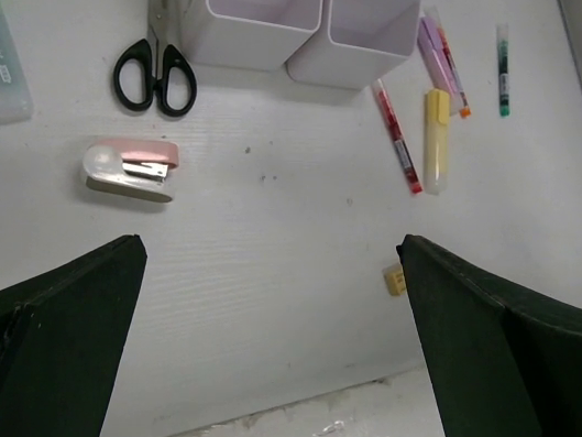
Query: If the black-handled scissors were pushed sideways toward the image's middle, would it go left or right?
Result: right
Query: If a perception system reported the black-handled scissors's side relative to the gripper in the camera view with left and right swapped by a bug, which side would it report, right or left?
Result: right
